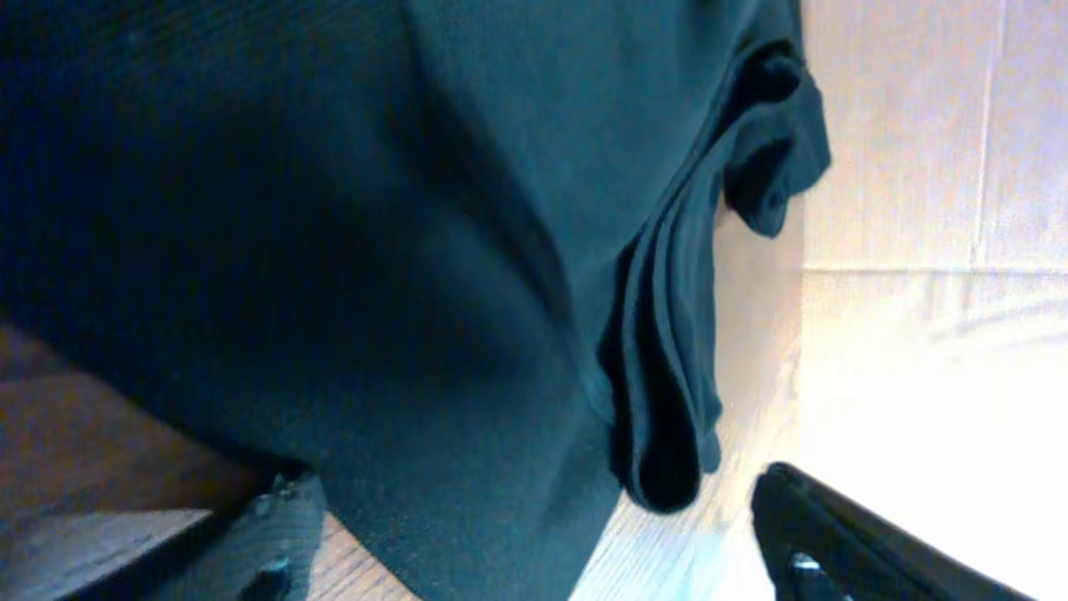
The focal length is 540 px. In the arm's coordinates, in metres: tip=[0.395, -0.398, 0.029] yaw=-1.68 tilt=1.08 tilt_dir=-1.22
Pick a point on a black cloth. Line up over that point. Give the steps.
Black cloth: pixel (357, 207)
Spot straight below the gripper: (395, 457)
Offset right in the picture: about -0.011 m
Offset up in the picture: about 0.050 m
Picture right, in the arm's axes = (cos(yaw), sin(yaw)) = (cos(-1.68), sin(-1.68)) = (-0.109, -0.994)
Picture up, in the arm's axes = (-sin(yaw), cos(yaw)) = (0.994, -0.109)
Move = offset right * picture right + offset up * picture up = -0.011 * (-0.109, -0.994) + 0.050 * (0.994, -0.109) = (0.051, 0.005) m
New position = tip + move = (0.395, -0.398) + (0.051, 0.005) = (0.446, -0.393) m
Length of the move = sqrt(0.051^2 + 0.005^2) = 0.051 m
Lined up to begin with (within 0.02 m)? 0.051 >= 0.02, so no
